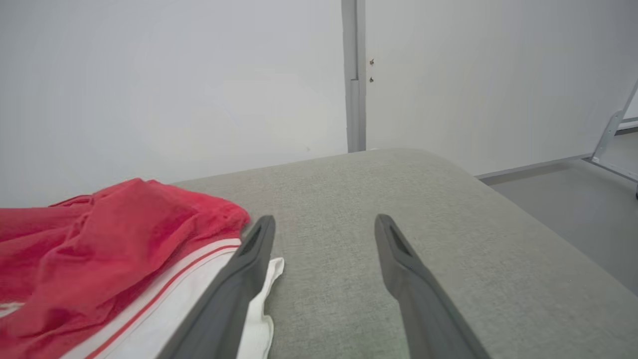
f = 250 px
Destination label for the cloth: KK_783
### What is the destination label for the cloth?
KK_783

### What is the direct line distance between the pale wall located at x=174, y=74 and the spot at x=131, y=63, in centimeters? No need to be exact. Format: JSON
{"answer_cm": 7}

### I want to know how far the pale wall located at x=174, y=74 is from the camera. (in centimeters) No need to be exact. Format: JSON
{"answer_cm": 43}

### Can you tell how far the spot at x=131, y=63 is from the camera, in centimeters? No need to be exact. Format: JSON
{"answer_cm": 41}

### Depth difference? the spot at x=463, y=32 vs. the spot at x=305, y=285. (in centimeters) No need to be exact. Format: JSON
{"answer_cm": 35}

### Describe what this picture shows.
Two dark gripper fingers reach over a grey tabletop with a red and white cloth on the left and pale walls or panels behind.

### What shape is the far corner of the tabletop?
Rounded

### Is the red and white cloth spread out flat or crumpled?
Crumpled

